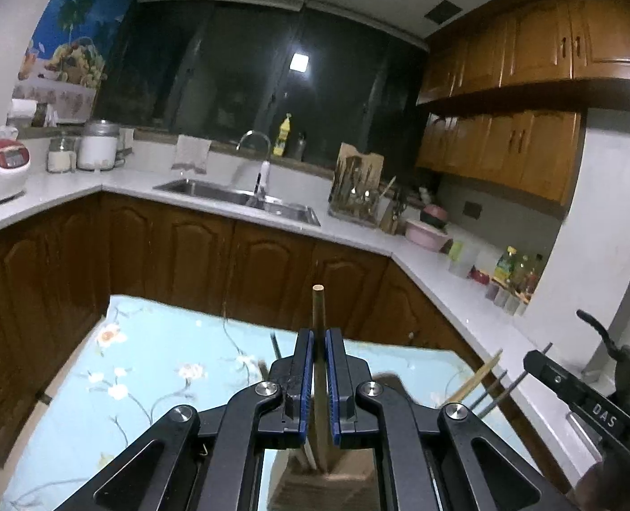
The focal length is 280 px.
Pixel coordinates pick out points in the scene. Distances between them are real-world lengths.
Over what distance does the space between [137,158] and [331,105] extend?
132.6 centimetres

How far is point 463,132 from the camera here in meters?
1.25

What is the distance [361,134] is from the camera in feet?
5.65

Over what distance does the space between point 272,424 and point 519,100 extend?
1.36 meters

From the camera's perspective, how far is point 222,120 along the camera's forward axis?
1.60 meters

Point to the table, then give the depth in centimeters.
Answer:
(150, 375), 32.1 centimeters

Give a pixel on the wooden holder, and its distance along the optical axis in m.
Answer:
[321,487], 0.172 m

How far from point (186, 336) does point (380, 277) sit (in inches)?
40.47

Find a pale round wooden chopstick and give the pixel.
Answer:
[317,312]

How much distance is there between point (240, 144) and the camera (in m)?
1.50

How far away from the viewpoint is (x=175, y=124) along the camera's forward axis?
1.57 meters

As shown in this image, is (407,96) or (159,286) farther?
(407,96)

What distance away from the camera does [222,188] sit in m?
1.53

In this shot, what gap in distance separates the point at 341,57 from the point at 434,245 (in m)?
1.41

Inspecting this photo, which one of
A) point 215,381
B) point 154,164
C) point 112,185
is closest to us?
point 215,381

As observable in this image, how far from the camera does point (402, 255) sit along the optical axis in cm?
122.4

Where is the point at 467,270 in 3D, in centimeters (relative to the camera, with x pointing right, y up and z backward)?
(72.9, -6.5, -117.9)

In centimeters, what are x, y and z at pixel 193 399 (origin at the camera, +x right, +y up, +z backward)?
(-16.8, -19.6, -31.5)

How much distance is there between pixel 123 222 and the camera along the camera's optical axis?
3.491 feet

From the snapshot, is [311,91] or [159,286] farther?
[311,91]
